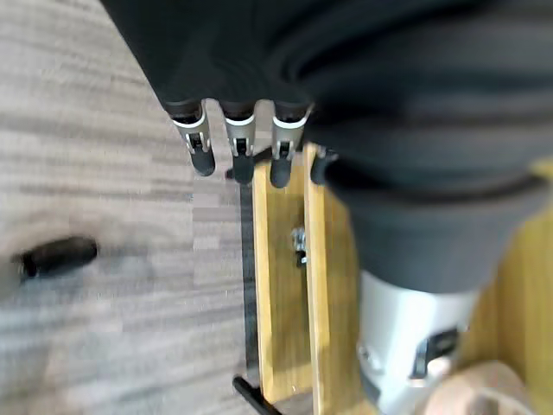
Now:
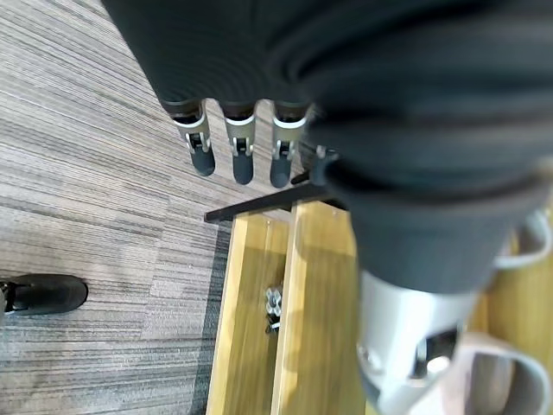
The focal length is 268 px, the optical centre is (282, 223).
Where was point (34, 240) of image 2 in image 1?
[91, 217]
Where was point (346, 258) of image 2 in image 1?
hidden
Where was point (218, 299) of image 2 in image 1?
[250, 247]
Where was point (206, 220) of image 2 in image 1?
[227, 178]
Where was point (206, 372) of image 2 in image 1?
[252, 307]
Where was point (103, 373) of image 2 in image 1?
[171, 315]
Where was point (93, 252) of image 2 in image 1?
[138, 220]
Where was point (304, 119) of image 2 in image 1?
on the gripper
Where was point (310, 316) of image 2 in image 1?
[331, 244]
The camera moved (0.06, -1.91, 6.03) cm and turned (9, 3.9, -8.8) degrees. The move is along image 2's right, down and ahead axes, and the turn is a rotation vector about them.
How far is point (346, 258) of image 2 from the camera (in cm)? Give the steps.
In image 1: hidden, so can't triangulate
Depth ≈ 46.7 cm
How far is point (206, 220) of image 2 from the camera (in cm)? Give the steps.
In image 1: (227, 178)
Lens distortion: small
Without the rotation = (227, 178) rotated by (-9, -3.9, 8.8) degrees = (213, 211)
Parallax in y = 211 − 220 = -9 px, too small to triangulate
Depth ≈ 61.6 cm
